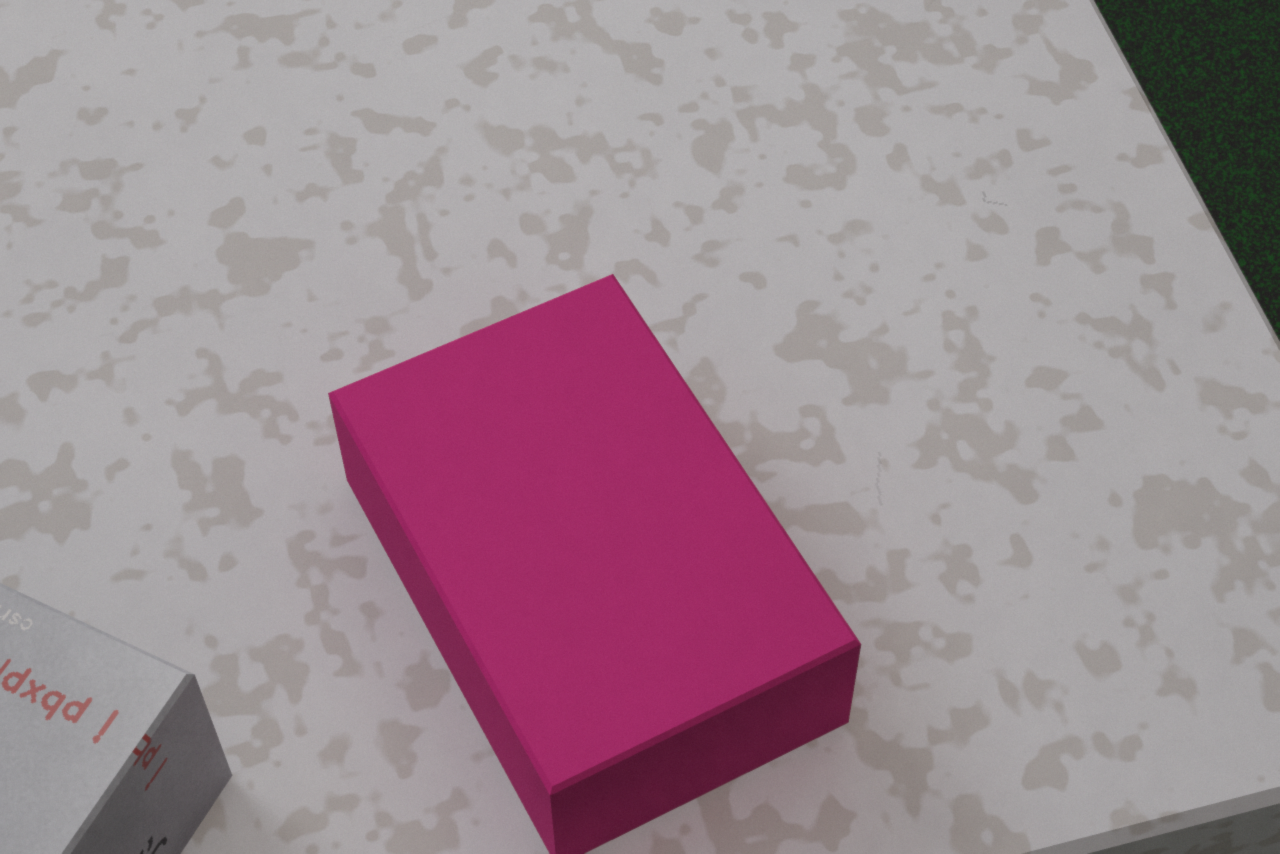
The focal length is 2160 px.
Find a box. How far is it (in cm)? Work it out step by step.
Pixel: (593, 565)
Endpoints: (477, 330), (724, 783)
Span in pixels = √((724 − 477)² + (783 − 330)²) = 516 px
True span ≈ 8.6 cm
Distance from the camera = focal length × true span / span in pixels = 2160 × 8.6 / 516 = 36.0 cm
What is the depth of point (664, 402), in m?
0.35
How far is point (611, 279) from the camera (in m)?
0.37
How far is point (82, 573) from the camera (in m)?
0.37
